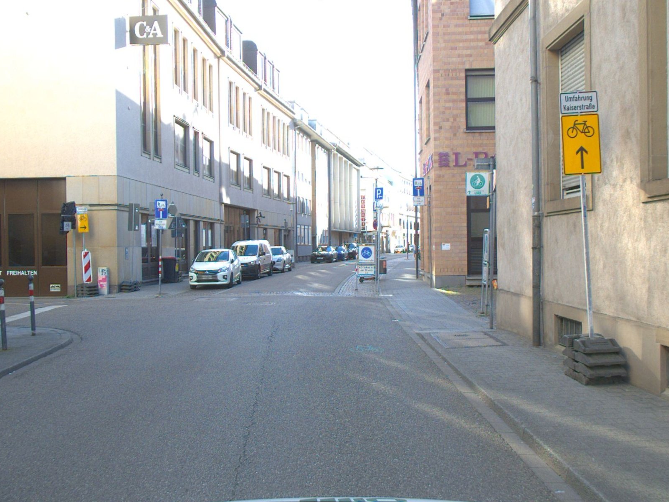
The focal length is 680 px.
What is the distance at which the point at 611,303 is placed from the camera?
25.2 ft

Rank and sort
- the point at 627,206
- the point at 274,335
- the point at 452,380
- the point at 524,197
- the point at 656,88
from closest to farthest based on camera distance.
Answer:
the point at 656,88
the point at 627,206
the point at 452,380
the point at 524,197
the point at 274,335

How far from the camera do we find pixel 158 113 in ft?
93.4

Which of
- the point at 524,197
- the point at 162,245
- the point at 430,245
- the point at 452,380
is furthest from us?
the point at 162,245

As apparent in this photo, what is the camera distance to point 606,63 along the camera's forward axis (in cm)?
760

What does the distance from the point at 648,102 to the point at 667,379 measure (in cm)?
261

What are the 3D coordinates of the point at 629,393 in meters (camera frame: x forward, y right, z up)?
(6.77, 2.91, -1.34)

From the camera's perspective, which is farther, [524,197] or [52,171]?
[52,171]

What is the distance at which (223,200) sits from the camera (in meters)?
39.2

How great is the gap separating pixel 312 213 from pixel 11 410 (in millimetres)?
61843

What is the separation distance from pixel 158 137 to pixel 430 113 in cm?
1144

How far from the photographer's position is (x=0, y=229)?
80.1 ft

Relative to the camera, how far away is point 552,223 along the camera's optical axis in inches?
375

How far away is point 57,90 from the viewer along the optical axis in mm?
23799

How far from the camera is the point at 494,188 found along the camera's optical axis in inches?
487

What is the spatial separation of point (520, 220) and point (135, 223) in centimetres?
1683

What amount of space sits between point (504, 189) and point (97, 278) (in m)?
16.6

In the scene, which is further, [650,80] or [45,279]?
[45,279]

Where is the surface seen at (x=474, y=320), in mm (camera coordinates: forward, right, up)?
(13940, 2865, -1359)

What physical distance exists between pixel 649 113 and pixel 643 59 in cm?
52

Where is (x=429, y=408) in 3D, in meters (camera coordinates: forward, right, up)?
(6.54, 0.92, -1.45)

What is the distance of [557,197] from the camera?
9536 millimetres

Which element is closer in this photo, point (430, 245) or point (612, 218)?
point (612, 218)
